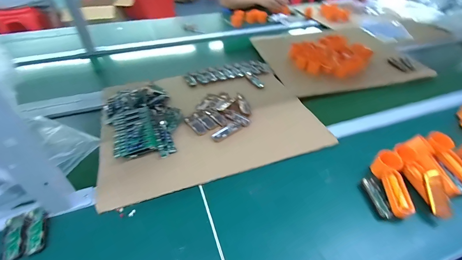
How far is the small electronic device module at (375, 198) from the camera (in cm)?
46.5
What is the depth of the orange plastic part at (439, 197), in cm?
44.6
